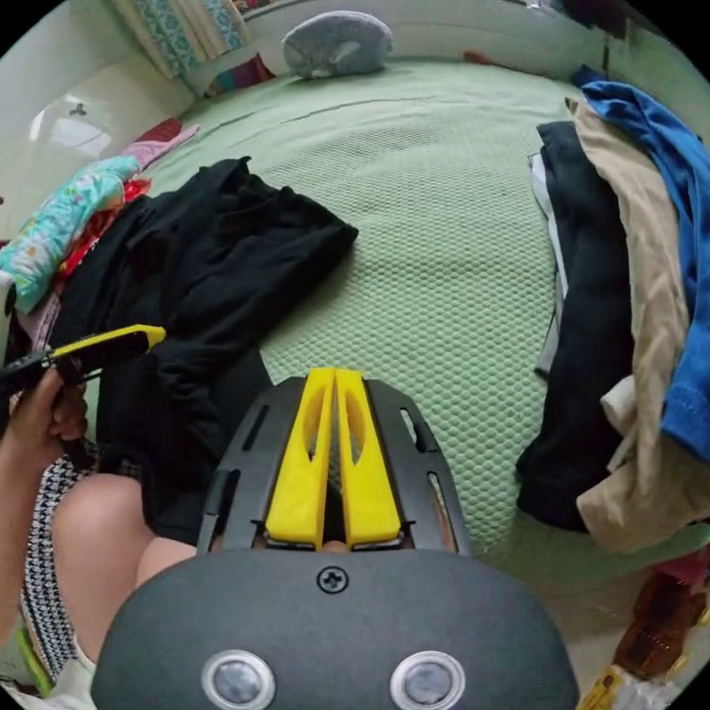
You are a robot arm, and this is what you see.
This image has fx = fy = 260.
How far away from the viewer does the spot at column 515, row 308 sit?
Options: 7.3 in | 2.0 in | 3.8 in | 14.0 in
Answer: 7.3 in
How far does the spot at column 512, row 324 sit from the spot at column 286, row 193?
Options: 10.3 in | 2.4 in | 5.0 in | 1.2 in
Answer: 10.3 in
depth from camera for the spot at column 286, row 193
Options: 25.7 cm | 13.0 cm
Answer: 25.7 cm
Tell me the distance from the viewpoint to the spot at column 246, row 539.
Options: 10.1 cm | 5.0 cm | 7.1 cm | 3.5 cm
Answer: 5.0 cm
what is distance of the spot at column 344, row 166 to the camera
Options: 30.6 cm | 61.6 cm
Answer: 30.6 cm
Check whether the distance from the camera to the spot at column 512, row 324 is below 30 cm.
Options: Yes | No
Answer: Yes
